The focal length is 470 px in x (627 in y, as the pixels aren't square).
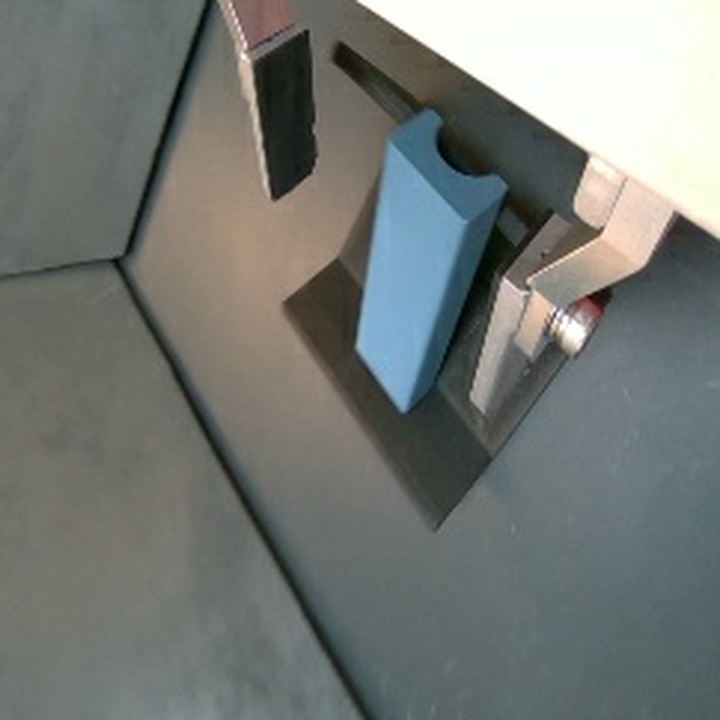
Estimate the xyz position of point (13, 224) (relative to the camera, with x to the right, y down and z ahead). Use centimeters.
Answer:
(-27.9, -8.2, 36.8)

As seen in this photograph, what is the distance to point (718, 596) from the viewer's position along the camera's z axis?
188mm

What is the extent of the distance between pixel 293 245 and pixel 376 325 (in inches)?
3.96

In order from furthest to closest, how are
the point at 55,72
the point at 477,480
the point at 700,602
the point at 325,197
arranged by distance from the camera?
1. the point at 55,72
2. the point at 325,197
3. the point at 477,480
4. the point at 700,602

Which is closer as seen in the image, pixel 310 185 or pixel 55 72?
pixel 310 185

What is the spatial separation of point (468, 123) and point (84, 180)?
0.297m

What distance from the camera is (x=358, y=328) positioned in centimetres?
23.2

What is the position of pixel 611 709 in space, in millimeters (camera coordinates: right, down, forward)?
(116, 121, 214)

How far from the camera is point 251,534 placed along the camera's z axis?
315mm

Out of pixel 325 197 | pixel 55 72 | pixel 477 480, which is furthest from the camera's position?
pixel 55 72

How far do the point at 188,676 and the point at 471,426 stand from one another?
21.0 cm

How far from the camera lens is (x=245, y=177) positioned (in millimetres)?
310

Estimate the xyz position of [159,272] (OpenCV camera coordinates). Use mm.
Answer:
(-161, -53, 368)

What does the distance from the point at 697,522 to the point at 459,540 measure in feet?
0.346

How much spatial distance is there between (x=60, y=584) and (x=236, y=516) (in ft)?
0.388

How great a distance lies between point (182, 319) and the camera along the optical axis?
1.169 feet

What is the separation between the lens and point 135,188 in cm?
36.0

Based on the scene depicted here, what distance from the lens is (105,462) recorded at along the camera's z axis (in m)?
0.333

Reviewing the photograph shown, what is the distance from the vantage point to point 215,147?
0.323 metres

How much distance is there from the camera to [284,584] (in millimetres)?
304

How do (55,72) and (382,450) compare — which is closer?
(382,450)

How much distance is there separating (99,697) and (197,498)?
0.340 ft

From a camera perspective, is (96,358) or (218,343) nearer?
(218,343)
